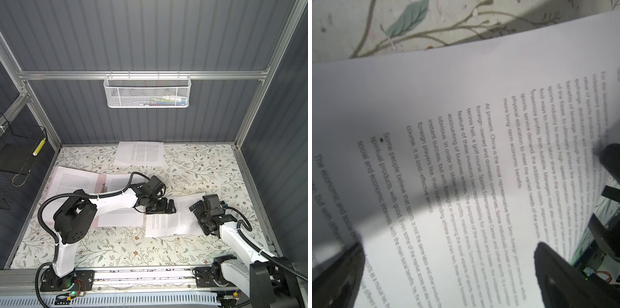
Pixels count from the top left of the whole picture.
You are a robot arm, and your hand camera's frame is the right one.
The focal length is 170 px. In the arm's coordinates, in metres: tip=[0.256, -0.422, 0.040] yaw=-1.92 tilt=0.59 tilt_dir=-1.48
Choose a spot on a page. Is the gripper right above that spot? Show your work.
Page: at (442, 133)
Spot straight below the gripper: (430, 232)
Offset right in the picture ≈ 0.007 m
Offset up in the picture ≈ 0.059 m
Picture right, in the arm's axes = (cos(yaw), sin(yaw)) = (cos(-1.92), sin(-1.92)) = (-0.342, -0.940)
Picture up, in the arm's axes = (-sin(yaw), cos(yaw)) = (0.940, -0.342)
Move = offset right · picture right + offset up · picture up = 0.007 · (-0.342, -0.940) + 0.059 · (0.940, -0.342) = (0.053, -0.027) m
New position = tip + move = (0.256, -0.422) + (0.053, -0.027) = (0.309, -0.449) m
Distance to move = √(0.053² + (-0.027)²) = 0.059 m
Lined up (within 0.02 m)? 0.059 ≥ 0.02, so no
